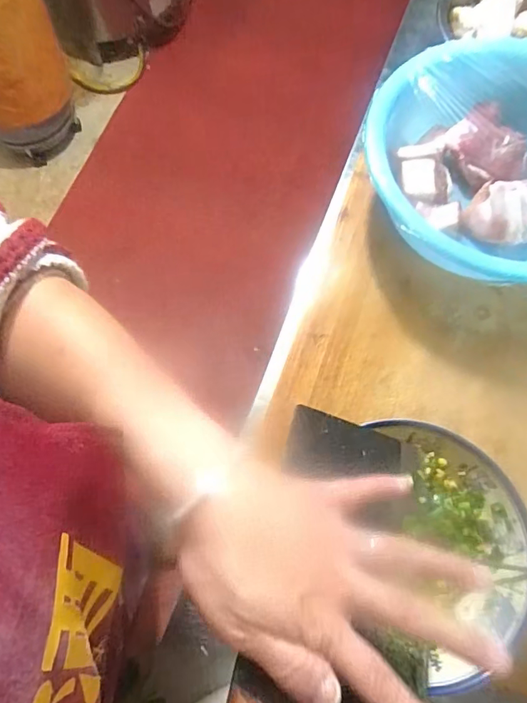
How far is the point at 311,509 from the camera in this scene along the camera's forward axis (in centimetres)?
27.7

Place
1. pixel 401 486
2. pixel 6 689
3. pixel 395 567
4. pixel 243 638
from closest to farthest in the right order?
pixel 6 689 < pixel 243 638 < pixel 395 567 < pixel 401 486

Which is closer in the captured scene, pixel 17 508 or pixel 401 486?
pixel 17 508

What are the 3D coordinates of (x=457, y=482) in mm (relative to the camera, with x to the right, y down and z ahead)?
(162, 108, 411)

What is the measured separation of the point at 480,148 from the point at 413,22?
316 mm

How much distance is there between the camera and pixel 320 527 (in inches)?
10.66

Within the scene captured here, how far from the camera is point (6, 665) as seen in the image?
0.15m

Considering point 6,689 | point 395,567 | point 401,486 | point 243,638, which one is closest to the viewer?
point 6,689

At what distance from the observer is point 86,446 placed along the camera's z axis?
20.8 centimetres

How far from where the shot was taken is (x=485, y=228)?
1.656 ft

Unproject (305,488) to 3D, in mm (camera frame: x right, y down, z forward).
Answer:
(25, 80, 288)

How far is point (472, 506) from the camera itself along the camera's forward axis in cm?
40.3

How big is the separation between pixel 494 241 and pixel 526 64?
20.0cm

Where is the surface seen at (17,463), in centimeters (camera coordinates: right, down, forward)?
(-9.0, 4.0, 17.3)

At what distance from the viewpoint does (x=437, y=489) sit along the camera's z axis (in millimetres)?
401

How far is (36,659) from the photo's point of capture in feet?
0.52

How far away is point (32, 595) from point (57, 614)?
0.02m

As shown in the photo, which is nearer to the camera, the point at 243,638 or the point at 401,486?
the point at 243,638

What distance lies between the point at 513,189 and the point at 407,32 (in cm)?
38.4

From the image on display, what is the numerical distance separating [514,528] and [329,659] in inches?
8.75

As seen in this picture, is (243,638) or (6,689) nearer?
(6,689)

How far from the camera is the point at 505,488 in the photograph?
389mm

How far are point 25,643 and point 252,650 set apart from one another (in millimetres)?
115
